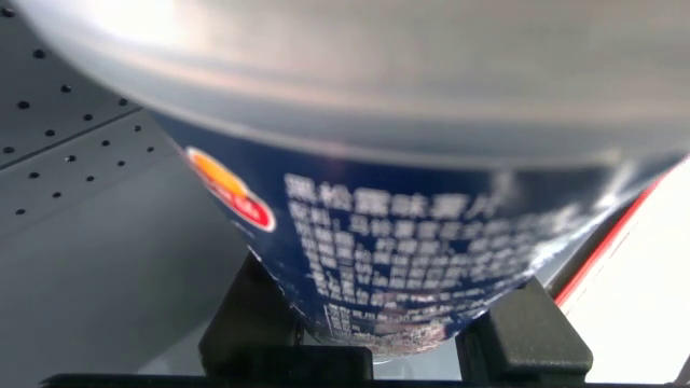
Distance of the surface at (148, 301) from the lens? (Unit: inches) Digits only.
9.2
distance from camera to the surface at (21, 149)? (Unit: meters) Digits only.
0.229
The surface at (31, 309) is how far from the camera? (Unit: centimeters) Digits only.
22.4
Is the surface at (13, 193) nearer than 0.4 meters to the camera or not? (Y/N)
Y
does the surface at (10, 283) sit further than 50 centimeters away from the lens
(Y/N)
N
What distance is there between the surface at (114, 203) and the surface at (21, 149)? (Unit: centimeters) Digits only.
6.5
